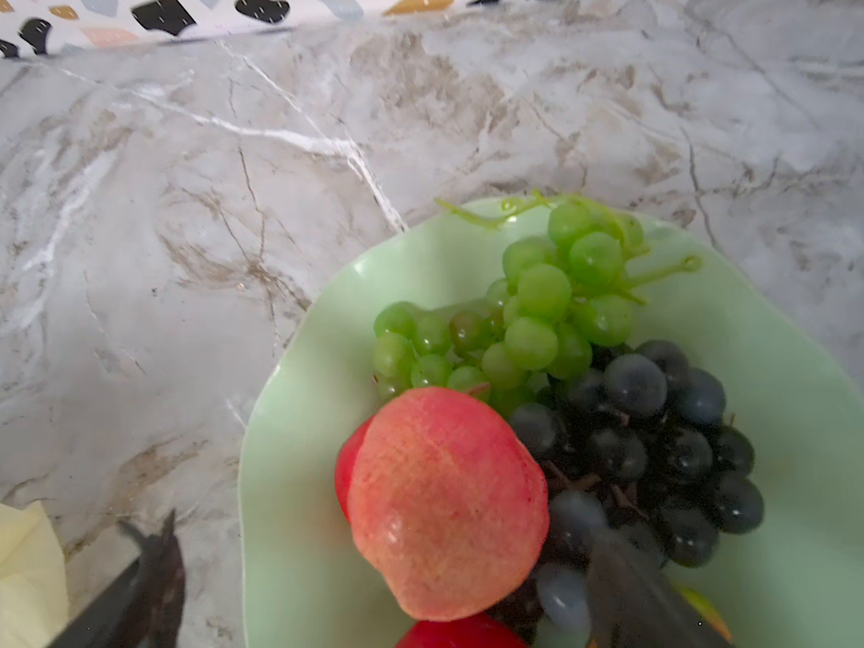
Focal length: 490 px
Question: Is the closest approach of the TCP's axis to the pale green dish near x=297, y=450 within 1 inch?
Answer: No

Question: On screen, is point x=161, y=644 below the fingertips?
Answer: Yes

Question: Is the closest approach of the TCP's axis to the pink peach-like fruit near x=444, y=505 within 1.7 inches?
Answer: Yes

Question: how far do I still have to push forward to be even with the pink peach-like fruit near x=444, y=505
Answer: 1.1 inches

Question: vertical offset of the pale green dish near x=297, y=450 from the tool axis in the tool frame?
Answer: 2.7 inches down

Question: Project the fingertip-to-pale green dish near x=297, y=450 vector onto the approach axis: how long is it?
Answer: 3.8 inches

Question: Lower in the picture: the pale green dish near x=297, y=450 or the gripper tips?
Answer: The gripper tips

